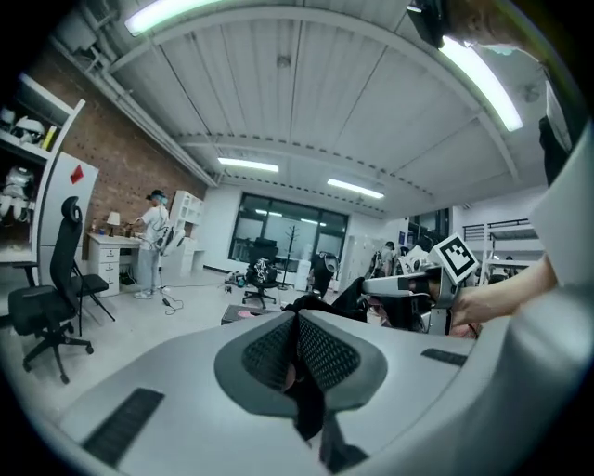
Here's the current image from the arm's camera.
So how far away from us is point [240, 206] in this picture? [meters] 4.130 m
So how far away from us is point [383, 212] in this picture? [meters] 4.021 m
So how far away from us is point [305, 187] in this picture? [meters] 3.806 m
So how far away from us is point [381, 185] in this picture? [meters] 2.626 m
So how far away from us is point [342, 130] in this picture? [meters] 1.661 m
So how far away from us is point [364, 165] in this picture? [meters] 2.317 m
